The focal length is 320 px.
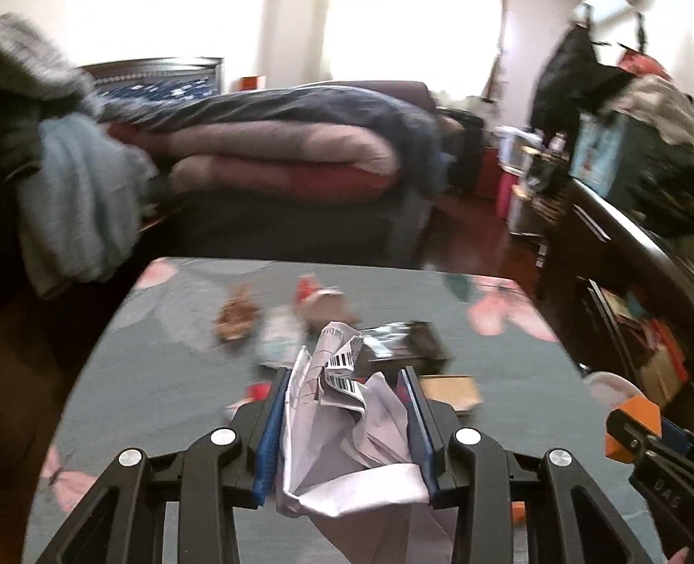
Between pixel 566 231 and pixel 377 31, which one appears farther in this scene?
pixel 377 31

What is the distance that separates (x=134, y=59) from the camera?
1.457m

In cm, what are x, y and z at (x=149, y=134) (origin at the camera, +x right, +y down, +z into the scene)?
(-56.0, -42.8, 71.4)

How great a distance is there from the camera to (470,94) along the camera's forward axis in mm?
2419

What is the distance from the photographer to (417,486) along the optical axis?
67mm

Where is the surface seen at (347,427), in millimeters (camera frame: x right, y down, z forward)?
(0, 44, 91)

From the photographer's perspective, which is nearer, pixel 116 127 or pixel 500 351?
pixel 500 351

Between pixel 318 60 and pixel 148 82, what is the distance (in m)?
1.716

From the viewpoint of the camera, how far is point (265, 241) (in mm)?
694

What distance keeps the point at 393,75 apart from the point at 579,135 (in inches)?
81.01

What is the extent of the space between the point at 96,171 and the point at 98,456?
558mm

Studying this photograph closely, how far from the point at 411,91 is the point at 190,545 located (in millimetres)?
799

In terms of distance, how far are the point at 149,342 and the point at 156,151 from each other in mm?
677

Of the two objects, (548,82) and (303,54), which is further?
(303,54)

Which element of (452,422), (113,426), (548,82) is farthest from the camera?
(548,82)

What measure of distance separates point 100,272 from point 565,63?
1.911m

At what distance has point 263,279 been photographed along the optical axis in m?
0.405

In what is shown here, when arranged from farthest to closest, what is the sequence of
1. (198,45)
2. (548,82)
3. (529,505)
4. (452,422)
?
(198,45)
(548,82)
(452,422)
(529,505)

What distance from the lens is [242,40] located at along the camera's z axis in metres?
2.419

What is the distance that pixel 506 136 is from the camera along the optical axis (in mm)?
2088

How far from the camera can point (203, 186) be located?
26.69 inches

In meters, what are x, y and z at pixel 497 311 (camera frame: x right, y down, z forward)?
(0.207, 0.039, 0.405)

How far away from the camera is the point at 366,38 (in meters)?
2.411
